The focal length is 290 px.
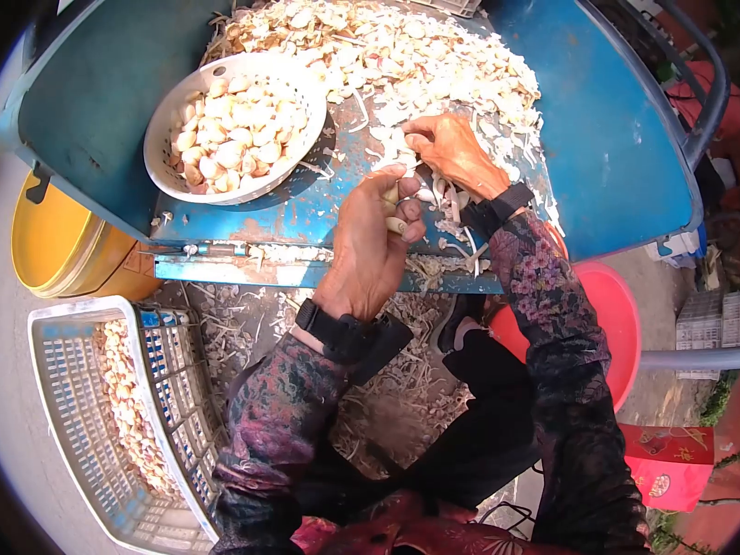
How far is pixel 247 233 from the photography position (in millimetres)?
298

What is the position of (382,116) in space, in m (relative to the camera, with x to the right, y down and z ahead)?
(0.016, -0.231, 0.362)

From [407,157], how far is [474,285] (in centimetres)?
19.5

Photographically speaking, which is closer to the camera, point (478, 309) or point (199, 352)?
point (199, 352)

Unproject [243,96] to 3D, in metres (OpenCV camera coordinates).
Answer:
(-0.164, -0.225, 0.280)

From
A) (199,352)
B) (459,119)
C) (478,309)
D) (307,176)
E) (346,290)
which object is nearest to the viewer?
(346,290)

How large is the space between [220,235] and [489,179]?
297mm

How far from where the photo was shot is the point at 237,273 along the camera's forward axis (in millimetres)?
307

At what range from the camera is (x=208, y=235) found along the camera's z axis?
0.289 m

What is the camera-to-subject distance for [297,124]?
299 millimetres

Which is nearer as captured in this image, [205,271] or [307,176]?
[205,271]

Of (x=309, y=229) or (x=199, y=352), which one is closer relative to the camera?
(x=309, y=229)

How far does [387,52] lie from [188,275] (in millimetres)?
402

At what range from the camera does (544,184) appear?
0.407m

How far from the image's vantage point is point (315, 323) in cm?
20.1

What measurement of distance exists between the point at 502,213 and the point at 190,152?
34.1 centimetres

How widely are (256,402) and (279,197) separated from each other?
224 millimetres

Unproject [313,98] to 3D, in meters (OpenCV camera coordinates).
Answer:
(-0.073, -0.217, 0.294)

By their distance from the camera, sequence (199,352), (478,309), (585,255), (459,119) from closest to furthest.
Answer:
(459,119)
(585,255)
(199,352)
(478,309)

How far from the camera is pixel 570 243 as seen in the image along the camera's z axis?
0.379m

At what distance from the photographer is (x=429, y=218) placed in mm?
349

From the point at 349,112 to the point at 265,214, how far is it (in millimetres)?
190

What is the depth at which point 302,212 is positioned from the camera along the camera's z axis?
1.038 ft
